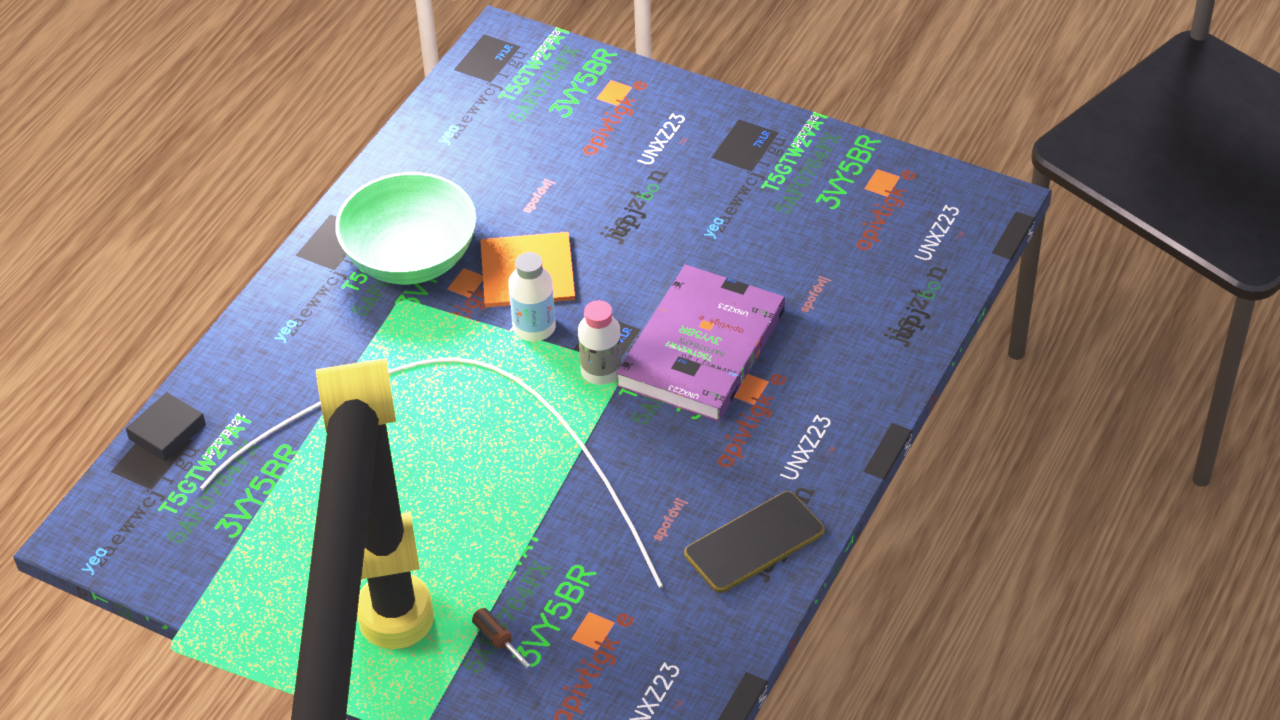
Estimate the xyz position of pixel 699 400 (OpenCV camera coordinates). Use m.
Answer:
(0.065, 0.044, 2.572)

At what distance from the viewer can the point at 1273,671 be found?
11.388 ft

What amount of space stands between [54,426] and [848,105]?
1537 mm

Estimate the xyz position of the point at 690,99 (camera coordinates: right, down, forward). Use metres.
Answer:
(0.063, -0.326, 2.933)

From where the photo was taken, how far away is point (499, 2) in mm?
4534

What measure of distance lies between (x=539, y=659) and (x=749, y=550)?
0.252 metres

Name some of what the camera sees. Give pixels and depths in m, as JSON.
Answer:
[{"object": "phone", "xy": [754, 542], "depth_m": 2.461}, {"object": "tile", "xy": [504, 265], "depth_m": 2.740}]

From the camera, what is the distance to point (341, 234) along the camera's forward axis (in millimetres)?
2719

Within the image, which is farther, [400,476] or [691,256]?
[691,256]

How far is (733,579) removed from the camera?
2430 mm

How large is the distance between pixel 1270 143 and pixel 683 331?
4.341ft

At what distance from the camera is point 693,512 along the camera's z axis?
8.201 feet

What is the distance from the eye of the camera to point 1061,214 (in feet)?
13.495

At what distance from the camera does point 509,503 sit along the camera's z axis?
8.243 ft

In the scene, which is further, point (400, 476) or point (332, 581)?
point (400, 476)

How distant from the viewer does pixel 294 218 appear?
4155mm

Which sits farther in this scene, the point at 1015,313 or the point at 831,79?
the point at 831,79

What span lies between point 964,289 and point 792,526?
16.02 inches
